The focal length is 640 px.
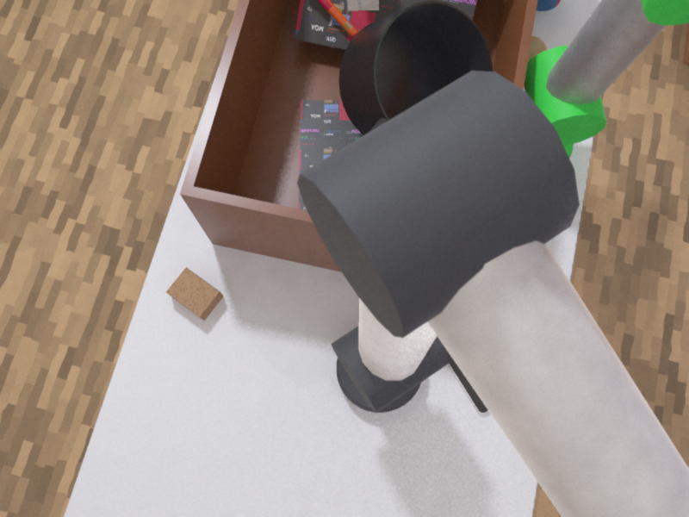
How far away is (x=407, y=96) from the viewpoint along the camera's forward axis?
1.005 meters

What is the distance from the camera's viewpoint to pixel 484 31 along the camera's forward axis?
1114 millimetres

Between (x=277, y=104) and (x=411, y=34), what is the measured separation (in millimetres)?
247

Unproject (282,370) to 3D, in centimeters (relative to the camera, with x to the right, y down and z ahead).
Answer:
(-9.4, 16.9, 95.7)

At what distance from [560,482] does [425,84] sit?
0.788 meters

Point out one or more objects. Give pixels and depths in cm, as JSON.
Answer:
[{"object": "box", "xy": [195, 294], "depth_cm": 95.0}]

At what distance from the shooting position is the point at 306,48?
109.9cm

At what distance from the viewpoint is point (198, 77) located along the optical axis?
6.396 ft

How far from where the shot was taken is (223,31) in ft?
6.540

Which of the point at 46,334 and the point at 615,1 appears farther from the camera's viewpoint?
the point at 46,334

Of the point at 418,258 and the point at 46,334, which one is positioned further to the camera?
the point at 46,334

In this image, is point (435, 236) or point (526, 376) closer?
point (435, 236)

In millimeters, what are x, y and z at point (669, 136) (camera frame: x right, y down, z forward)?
(982, -368, 1922)

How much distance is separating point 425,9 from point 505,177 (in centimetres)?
70.3

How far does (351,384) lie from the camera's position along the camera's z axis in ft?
3.016

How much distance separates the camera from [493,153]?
288 millimetres

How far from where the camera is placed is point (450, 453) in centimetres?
93.0

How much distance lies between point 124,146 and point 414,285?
1.774 m
